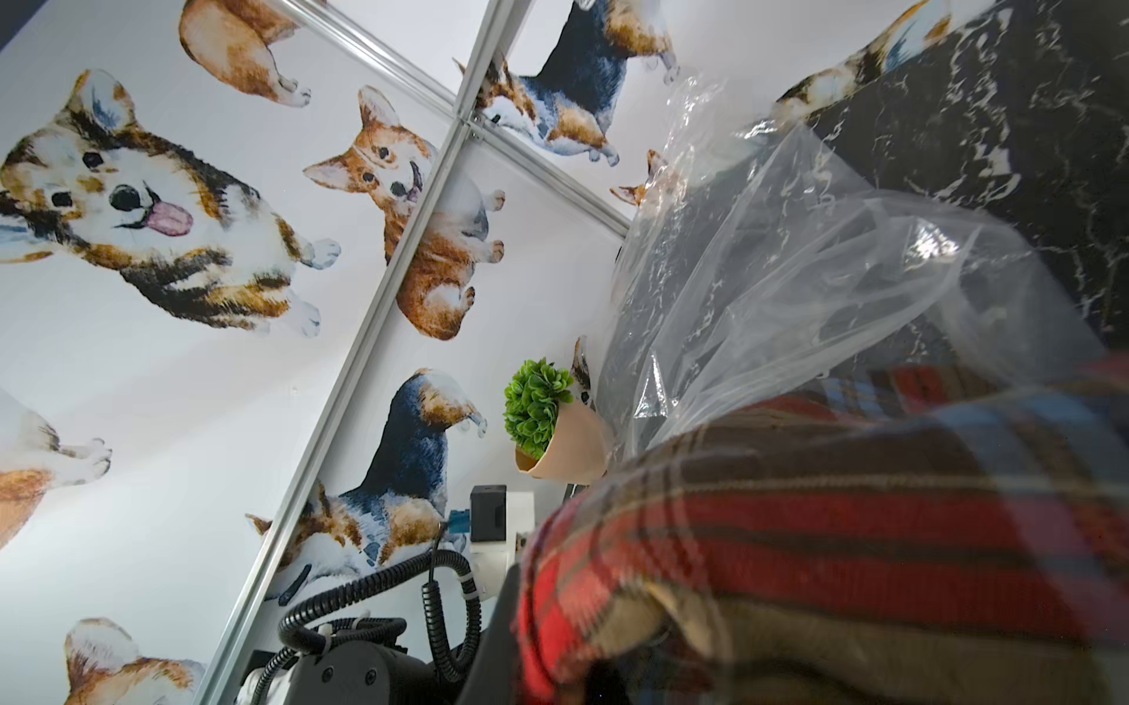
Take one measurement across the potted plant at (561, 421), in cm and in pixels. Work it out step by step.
True span: about 14.9 cm
Edges: (505, 421), (601, 421)
Apparent span = 601 - 505 = 96 px
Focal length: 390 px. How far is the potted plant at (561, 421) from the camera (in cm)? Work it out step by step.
Depth = focal length * true span / apparent span = 390 * 14.9 / 96 = 60.5 cm
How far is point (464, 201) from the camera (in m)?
0.763
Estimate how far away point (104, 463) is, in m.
0.516
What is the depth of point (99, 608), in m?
0.502
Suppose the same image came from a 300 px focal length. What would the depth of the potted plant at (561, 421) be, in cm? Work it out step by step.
Depth = focal length * true span / apparent span = 300 * 14.9 / 96 = 46.6 cm
